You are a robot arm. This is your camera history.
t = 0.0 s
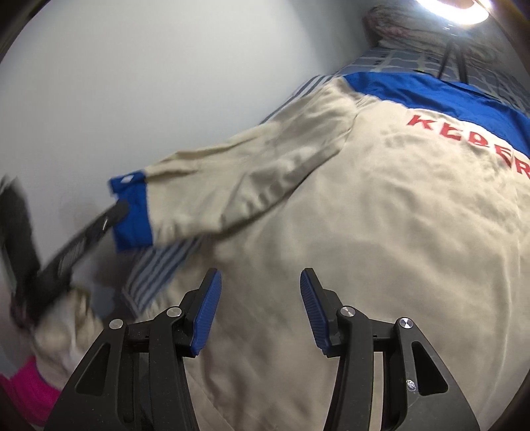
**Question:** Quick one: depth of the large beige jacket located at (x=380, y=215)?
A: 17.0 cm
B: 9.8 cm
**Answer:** A

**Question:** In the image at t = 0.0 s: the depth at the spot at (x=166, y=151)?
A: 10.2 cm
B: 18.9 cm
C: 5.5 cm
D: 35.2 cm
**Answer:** D

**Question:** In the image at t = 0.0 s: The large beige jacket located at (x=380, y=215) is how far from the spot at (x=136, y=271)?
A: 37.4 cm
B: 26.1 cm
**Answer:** A

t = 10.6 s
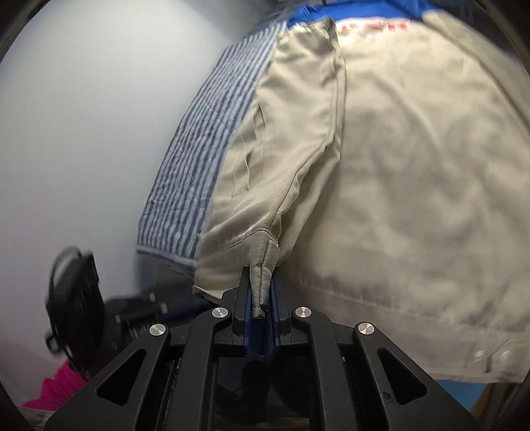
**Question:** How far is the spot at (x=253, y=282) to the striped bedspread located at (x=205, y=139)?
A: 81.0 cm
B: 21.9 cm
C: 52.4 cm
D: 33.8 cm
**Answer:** D

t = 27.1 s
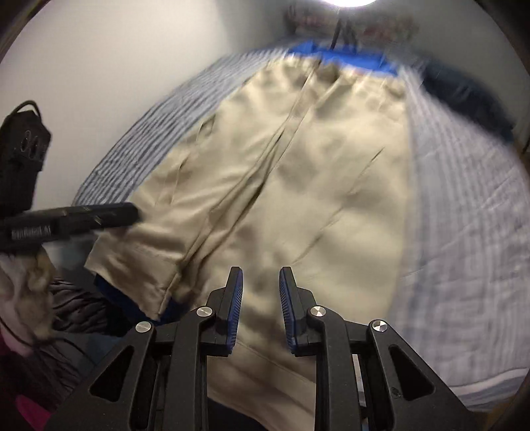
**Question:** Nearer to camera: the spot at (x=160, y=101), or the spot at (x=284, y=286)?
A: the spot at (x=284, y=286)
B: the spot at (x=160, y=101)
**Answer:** A

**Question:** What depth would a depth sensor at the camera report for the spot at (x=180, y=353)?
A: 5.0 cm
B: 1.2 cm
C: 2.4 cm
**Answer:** A

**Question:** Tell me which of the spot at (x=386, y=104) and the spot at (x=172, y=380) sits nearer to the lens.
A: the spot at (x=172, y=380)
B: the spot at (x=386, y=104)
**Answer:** A

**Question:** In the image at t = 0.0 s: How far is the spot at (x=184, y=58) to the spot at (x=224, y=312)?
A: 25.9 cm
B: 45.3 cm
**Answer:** B

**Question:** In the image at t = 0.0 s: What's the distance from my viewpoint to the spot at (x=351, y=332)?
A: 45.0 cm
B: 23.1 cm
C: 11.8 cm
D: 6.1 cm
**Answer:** D

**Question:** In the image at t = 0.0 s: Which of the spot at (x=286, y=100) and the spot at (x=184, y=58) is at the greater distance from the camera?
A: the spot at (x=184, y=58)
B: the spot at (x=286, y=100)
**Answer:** B

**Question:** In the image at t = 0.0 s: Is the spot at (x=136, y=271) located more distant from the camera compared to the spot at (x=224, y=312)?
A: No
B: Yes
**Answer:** B

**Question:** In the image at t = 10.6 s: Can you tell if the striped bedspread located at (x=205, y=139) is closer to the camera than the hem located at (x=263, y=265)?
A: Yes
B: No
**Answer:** B

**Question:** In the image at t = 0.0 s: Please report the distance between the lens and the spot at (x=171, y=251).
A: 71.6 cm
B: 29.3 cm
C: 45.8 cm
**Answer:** B

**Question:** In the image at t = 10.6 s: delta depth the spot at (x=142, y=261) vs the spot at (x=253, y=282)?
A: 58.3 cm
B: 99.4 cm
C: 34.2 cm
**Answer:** C

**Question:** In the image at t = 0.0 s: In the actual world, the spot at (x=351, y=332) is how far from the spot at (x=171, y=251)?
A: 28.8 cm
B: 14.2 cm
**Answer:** A

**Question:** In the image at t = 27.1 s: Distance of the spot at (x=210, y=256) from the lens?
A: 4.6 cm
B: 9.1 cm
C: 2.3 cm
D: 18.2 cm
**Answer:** D

